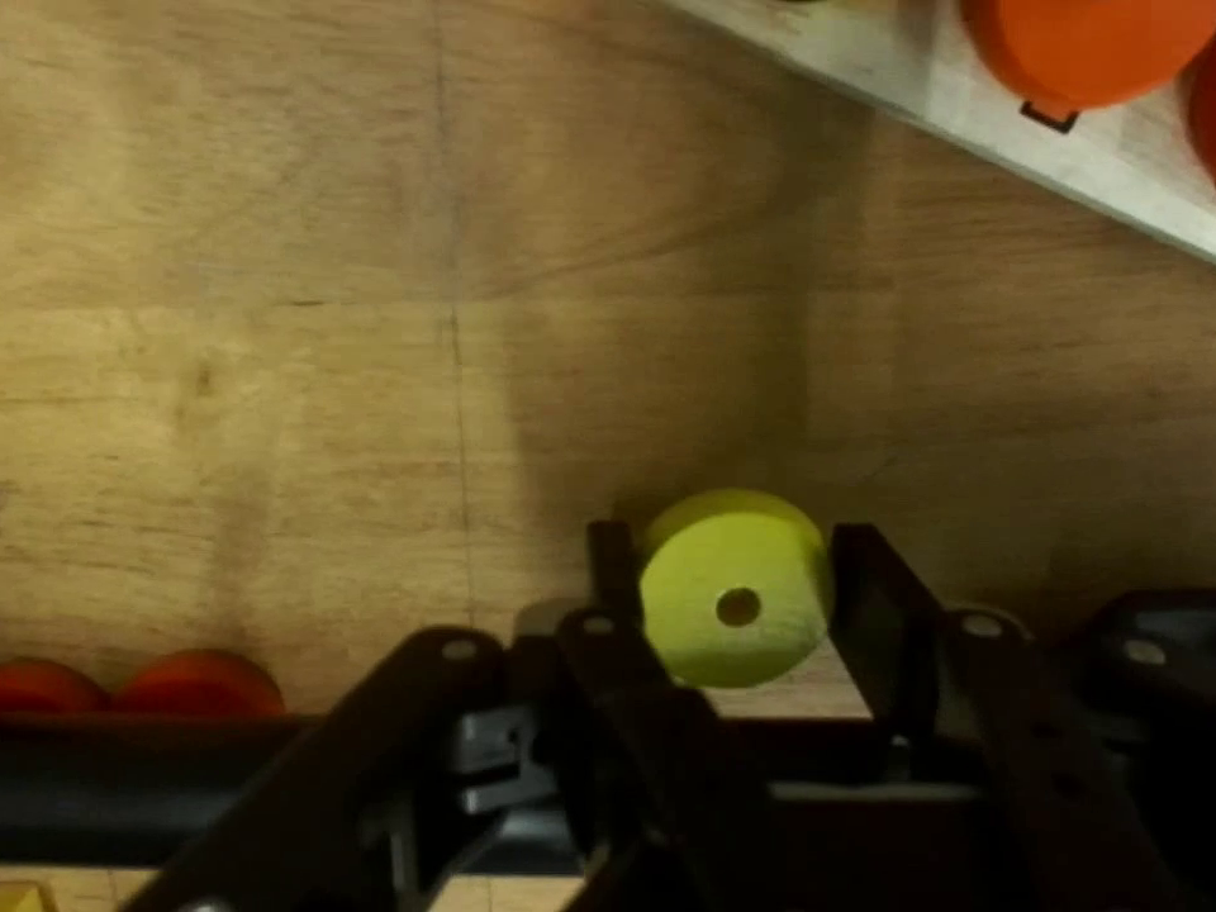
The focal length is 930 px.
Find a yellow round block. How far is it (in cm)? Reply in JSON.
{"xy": [779, 584], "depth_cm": 15.8}
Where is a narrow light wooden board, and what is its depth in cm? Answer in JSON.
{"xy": [1146, 171], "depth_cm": 15.3}
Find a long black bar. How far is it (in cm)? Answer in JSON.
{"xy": [71, 787], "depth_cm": 17.5}
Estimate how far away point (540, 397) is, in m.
0.18
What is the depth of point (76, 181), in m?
0.17
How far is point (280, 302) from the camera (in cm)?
17.6
